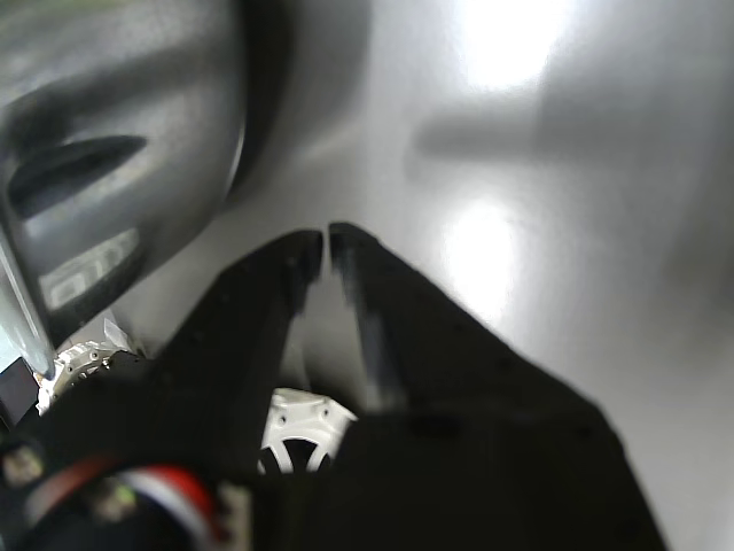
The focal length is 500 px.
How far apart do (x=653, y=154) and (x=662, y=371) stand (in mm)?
69

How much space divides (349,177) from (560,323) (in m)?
0.081

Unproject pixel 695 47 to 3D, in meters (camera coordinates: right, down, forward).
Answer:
(0.075, -0.051, 0.075)

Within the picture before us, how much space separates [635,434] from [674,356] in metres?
0.040

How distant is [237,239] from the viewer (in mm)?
213

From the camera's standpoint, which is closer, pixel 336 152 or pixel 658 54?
pixel 658 54

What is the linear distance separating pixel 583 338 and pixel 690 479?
83 millimetres

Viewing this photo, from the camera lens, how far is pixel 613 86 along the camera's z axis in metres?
0.094

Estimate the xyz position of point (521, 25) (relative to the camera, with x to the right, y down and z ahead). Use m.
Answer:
(0.039, -0.060, 0.098)

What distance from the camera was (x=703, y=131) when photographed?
8.5 centimetres

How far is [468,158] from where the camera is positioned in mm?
129

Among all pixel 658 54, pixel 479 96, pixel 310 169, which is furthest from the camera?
pixel 310 169

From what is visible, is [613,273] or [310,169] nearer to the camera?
[613,273]

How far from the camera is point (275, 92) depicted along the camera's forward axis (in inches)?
6.07

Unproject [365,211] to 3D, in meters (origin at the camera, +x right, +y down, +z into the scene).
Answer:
(0.003, -0.022, 0.162)

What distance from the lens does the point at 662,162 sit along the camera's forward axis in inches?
3.78

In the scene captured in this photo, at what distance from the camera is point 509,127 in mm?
116

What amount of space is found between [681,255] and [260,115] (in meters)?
0.142

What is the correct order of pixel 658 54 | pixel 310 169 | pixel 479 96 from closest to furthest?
1. pixel 658 54
2. pixel 479 96
3. pixel 310 169

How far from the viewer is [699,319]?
109 mm

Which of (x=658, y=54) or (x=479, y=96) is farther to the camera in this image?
(x=479, y=96)

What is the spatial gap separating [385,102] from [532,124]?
0.043 m

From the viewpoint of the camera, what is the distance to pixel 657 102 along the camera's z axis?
0.291 feet
